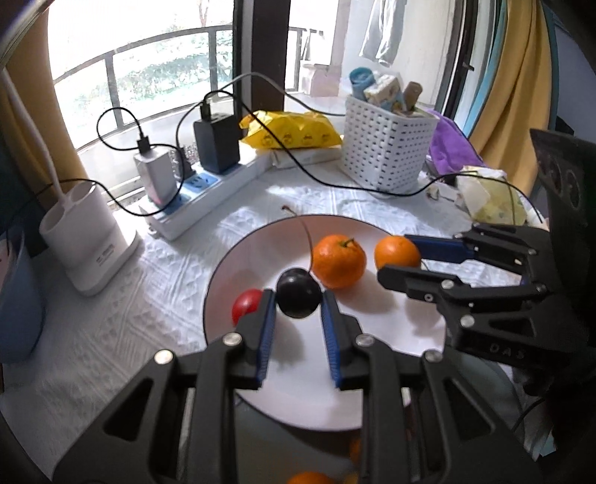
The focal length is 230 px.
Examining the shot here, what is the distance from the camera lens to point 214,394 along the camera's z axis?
51 mm

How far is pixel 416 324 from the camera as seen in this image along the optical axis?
0.152 m

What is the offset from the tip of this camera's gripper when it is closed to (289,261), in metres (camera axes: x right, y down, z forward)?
(-0.005, -0.016, 0.067)

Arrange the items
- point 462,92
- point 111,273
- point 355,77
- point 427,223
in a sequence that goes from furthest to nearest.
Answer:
1. point 462,92
2. point 427,223
3. point 355,77
4. point 111,273

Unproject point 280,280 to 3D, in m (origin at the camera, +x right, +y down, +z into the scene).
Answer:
(-0.008, 0.020, 0.117)

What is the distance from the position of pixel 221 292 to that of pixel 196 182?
15.2 cm

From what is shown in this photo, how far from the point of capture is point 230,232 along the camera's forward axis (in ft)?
0.745

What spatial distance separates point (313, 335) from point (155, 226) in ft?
0.646

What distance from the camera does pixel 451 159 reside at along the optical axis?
0.316 meters

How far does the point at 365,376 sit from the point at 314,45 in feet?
1.917

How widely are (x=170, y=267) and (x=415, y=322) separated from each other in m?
0.222

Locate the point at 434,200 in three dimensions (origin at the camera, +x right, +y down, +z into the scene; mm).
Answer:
(203, -59, 286)

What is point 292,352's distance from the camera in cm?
14.5

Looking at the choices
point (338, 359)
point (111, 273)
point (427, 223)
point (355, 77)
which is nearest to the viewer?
point (338, 359)

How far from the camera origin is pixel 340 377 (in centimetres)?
6.5

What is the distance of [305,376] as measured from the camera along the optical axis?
132mm

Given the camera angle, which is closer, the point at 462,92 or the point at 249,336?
the point at 249,336

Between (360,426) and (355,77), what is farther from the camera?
(355,77)

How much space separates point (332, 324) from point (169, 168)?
0.697 feet

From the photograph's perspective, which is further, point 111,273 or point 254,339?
point 111,273

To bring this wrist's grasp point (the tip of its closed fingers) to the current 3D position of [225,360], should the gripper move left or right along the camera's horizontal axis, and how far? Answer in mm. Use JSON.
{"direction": "left", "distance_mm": 23}

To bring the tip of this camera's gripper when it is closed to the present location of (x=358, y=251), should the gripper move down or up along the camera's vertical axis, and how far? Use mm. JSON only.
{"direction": "up", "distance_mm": 27}

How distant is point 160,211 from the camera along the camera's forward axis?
0.666ft

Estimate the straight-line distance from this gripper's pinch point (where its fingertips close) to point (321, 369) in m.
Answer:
0.055

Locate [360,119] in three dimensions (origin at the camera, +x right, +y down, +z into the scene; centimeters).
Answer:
(7.8, -14.7, 24.2)

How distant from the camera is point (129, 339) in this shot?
14.0 cm

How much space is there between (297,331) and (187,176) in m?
0.216
